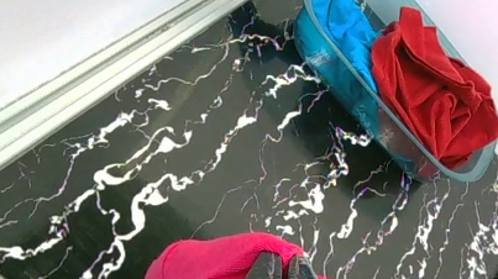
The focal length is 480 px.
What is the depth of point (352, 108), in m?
0.658
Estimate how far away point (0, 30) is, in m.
0.350
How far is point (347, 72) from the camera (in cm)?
61.3
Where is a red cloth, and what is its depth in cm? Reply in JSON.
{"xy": [441, 98], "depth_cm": 61.5}
